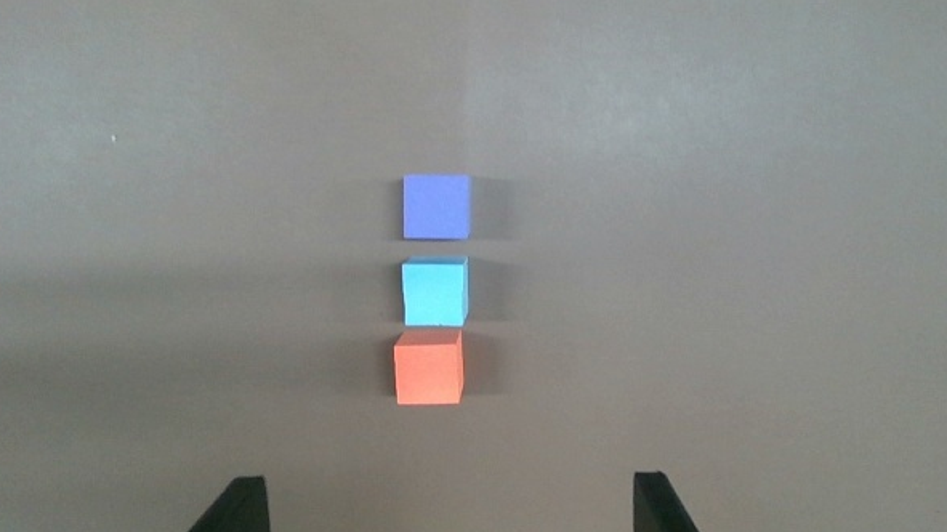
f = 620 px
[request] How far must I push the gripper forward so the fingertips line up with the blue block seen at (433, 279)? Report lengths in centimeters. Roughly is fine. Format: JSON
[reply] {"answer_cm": 44}
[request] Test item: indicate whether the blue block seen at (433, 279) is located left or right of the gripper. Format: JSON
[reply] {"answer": "left"}
